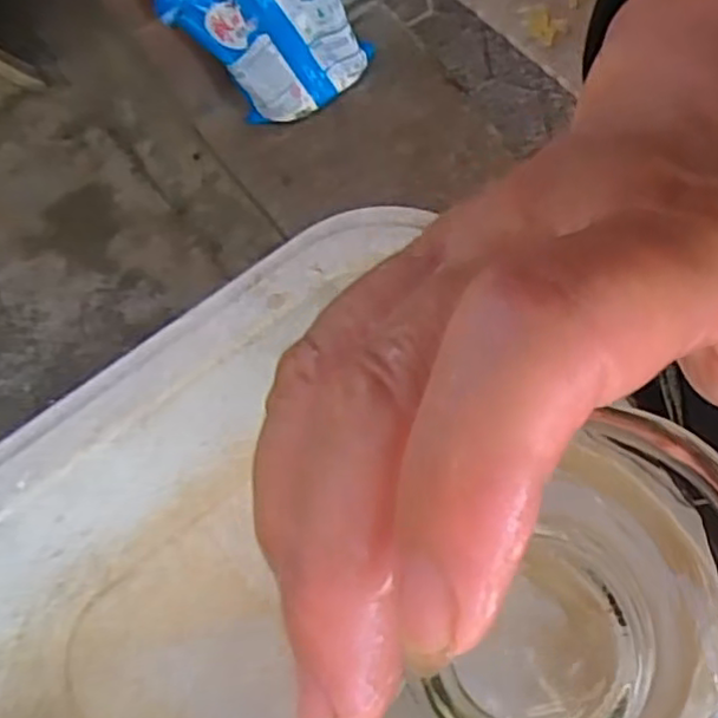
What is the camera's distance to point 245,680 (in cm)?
70.2

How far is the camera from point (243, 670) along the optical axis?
2.312 ft

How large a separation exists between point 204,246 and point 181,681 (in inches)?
37.38

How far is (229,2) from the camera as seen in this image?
1.328 metres

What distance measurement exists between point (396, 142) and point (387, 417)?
55.12 inches

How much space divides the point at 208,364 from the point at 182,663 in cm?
31.0

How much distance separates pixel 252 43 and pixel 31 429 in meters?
0.988

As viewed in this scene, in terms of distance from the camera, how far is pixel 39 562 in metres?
0.627

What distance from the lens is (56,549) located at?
62.7 centimetres

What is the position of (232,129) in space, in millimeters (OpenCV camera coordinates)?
(-196, -405, 1506)

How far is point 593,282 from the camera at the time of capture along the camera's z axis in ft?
0.276

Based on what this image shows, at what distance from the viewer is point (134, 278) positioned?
5.028 feet

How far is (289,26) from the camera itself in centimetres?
138.9

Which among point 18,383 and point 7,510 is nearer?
point 7,510

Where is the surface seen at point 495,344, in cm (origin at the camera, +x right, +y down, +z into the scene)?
(1.6, -0.1, 8.2)

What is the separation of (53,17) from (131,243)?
22.23 inches

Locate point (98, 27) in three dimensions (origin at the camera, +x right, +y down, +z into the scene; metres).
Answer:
(-0.482, -0.662, 1.794)

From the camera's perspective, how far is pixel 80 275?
5.145 feet

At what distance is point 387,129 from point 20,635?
1055mm

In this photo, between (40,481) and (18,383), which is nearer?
(40,481)
